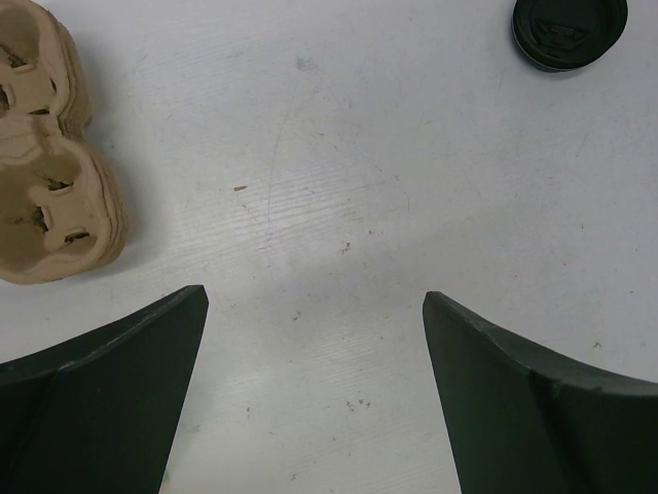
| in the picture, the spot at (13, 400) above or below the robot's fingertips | below |
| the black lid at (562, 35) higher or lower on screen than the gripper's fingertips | higher |
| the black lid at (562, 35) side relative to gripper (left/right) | right |
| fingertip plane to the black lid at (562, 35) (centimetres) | 30 |
